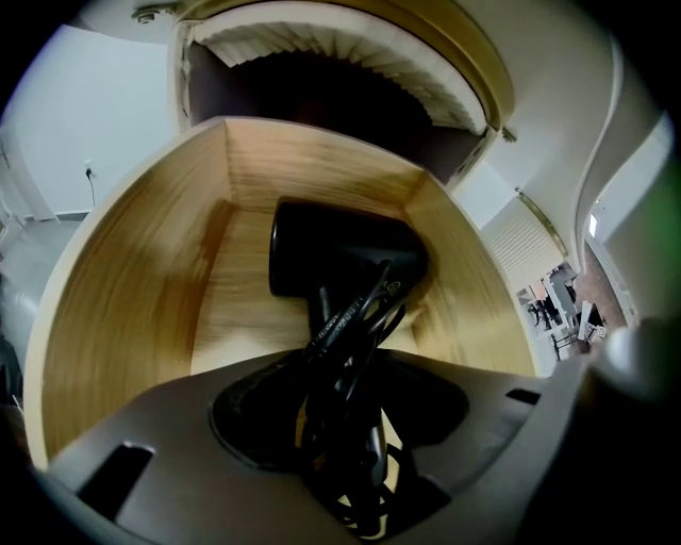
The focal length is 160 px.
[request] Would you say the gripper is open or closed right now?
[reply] The gripper is open.
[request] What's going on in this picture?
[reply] A wrist or hand-held gripper camera looks down into a pulled-out wooden drawer holding a black hair dryer with its cord bundled up, in front of a cream and gold cabinet.
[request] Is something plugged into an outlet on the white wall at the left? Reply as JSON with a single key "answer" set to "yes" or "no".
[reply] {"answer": "yes"}
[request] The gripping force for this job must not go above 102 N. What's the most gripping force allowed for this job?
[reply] 102 N
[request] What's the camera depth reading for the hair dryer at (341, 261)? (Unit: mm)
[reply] 96
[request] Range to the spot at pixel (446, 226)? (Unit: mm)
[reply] 117
